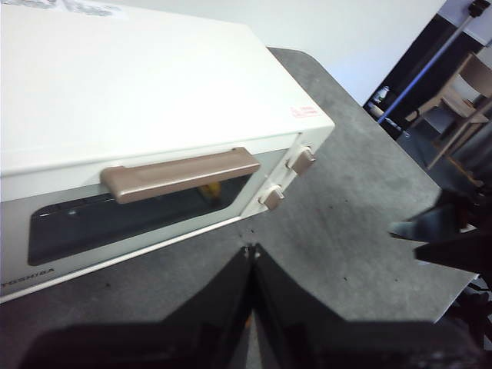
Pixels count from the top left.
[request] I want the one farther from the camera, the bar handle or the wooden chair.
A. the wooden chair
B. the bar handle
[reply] A.
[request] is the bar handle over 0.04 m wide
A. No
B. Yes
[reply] A.
